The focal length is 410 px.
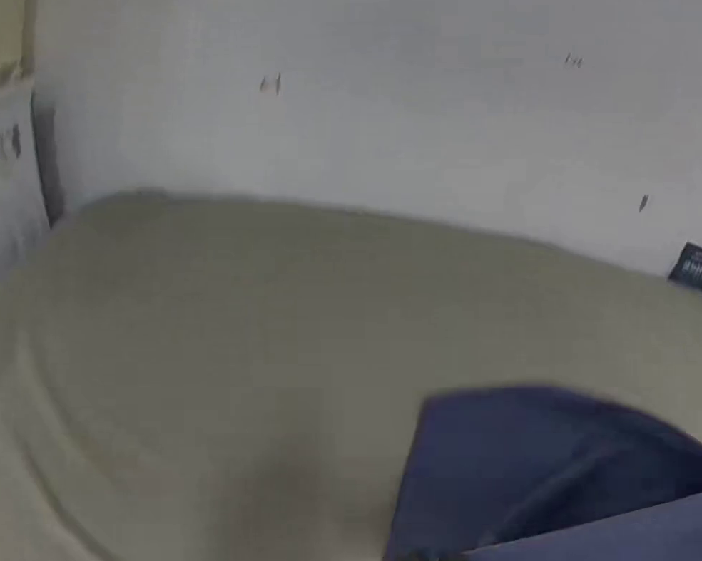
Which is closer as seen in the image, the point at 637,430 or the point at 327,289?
the point at 637,430

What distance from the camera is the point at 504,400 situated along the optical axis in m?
0.44

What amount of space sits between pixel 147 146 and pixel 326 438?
3.036 feet

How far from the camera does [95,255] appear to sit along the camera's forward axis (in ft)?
2.20

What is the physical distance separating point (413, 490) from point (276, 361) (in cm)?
22.4

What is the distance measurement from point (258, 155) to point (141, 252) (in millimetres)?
402

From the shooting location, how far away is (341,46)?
0.83m

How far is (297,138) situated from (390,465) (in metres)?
0.80

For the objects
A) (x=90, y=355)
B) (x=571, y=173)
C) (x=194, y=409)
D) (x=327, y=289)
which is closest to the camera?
(x=194, y=409)

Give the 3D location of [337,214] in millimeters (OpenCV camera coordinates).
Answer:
(-32, -148, 910)

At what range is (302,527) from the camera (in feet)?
0.98

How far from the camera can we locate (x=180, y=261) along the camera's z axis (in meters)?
0.66

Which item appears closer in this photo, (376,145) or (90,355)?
(90,355)

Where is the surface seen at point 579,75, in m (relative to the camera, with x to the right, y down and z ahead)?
(0.486, -0.516, 0.788)

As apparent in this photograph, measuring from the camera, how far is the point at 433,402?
43.5 centimetres

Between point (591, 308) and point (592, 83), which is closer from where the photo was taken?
point (591, 308)

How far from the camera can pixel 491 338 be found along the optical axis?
557mm

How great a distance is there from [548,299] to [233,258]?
561 mm

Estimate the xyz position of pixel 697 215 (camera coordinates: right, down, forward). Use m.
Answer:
(0.976, -0.266, 0.893)

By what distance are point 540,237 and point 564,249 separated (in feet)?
0.27

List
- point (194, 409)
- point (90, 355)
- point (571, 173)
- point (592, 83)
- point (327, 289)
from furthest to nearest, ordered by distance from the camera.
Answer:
point (571, 173)
point (592, 83)
point (327, 289)
point (90, 355)
point (194, 409)

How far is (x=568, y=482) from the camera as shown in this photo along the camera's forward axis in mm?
336

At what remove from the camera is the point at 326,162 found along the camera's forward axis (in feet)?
3.17
